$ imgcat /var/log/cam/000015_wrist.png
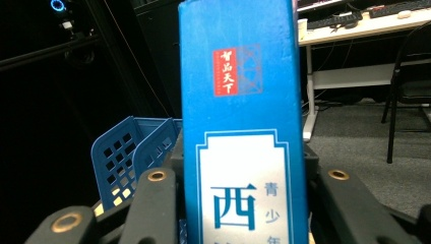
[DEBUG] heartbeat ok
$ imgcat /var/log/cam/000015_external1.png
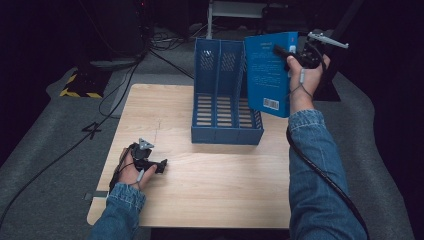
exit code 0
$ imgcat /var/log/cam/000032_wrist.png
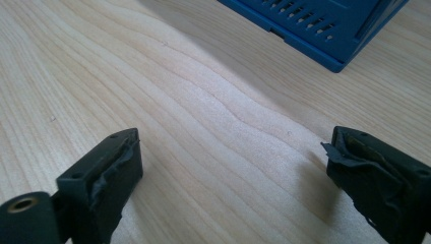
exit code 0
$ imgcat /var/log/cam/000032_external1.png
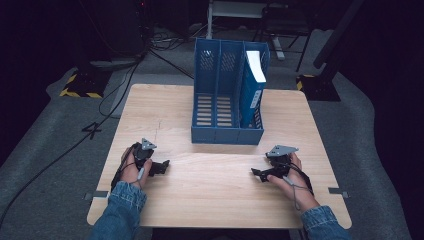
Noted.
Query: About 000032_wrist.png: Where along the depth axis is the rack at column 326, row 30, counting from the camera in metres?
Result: ~0.123 meters
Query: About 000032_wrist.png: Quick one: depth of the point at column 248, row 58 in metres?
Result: ~0.136 meters
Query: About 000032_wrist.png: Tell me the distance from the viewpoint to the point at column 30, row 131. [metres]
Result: ~0.113 meters
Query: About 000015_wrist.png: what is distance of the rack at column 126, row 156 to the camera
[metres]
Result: ~0.335 meters
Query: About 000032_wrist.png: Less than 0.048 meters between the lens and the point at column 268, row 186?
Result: nope
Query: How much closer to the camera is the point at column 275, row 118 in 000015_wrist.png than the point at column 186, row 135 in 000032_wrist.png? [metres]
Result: 0.046 meters
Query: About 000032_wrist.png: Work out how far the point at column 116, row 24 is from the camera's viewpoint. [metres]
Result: ~0.152 meters
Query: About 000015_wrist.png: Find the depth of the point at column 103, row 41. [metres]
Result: ~1.366 meters
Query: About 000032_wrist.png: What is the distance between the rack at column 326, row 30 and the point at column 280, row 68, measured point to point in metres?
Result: ~0.031 meters
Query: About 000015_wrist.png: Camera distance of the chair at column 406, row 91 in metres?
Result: ~1.129 meters
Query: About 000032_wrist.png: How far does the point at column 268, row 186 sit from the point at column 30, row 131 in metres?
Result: ~0.123 meters
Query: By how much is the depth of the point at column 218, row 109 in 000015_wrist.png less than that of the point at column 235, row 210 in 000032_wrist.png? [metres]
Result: 0.025 meters
